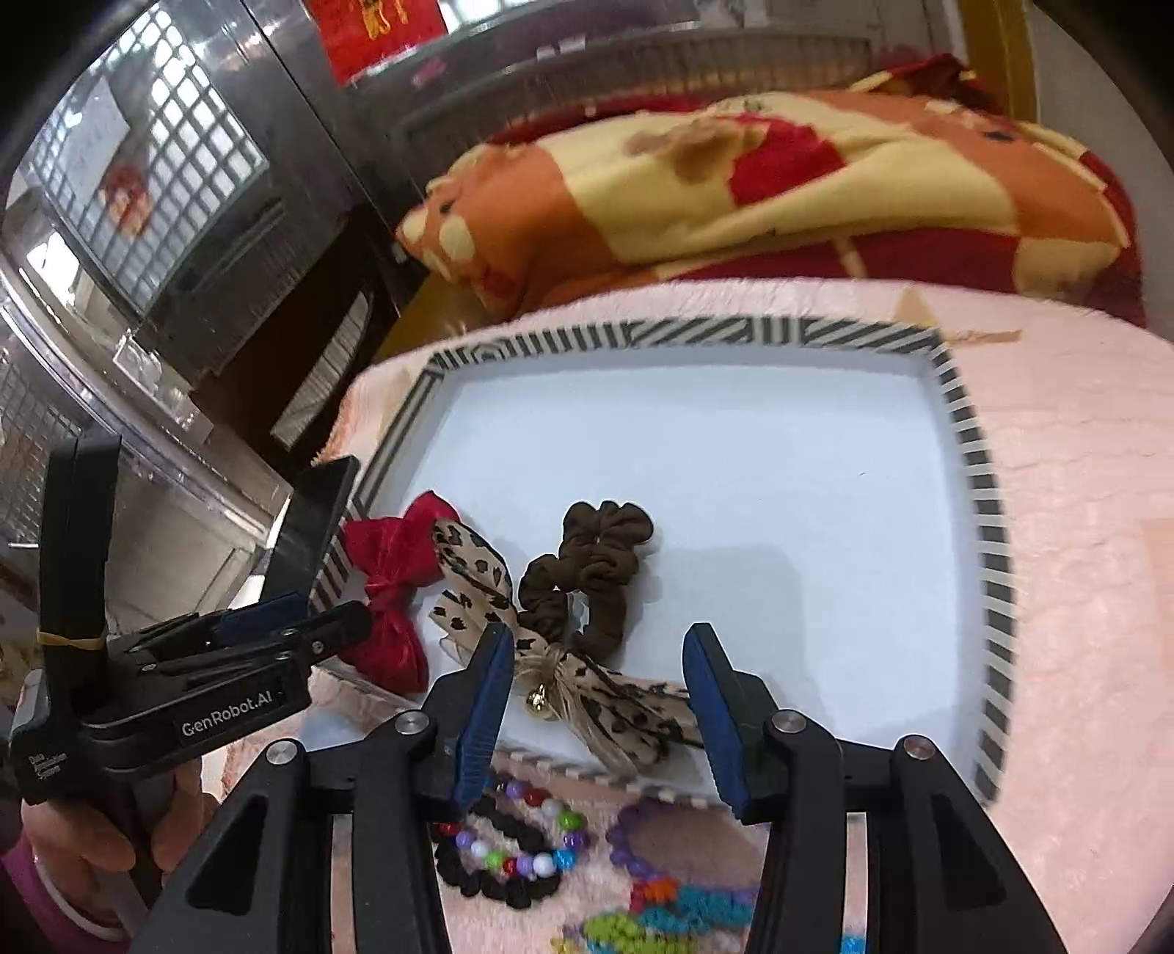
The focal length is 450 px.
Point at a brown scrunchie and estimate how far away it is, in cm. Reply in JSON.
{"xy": [596, 561], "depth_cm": 18.4}
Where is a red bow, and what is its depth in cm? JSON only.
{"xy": [393, 551], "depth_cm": 22.8}
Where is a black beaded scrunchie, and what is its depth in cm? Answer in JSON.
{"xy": [519, 892], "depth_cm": 13.9}
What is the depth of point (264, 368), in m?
0.352
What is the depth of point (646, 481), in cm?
22.7
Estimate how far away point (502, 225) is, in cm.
24.5
